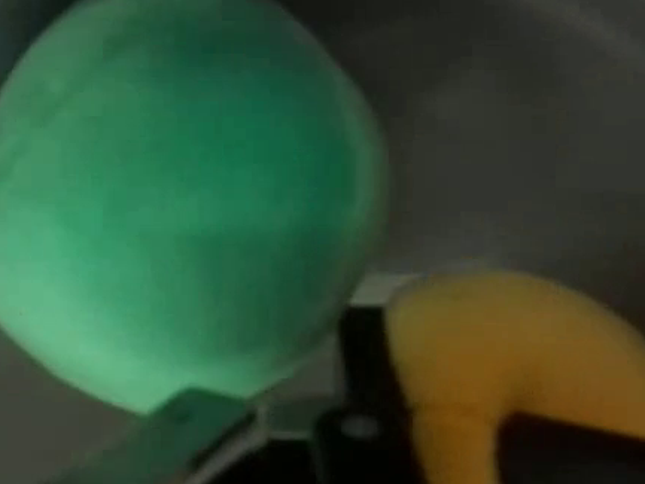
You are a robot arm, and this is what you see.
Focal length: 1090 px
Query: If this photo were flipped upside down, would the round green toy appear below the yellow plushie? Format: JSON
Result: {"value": "yes"}
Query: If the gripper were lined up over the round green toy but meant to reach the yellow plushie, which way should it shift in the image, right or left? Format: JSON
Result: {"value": "right"}
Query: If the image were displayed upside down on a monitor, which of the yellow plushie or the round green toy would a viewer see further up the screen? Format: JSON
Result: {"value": "the yellow plushie"}
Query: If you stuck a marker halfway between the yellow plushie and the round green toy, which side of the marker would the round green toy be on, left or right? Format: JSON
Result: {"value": "left"}
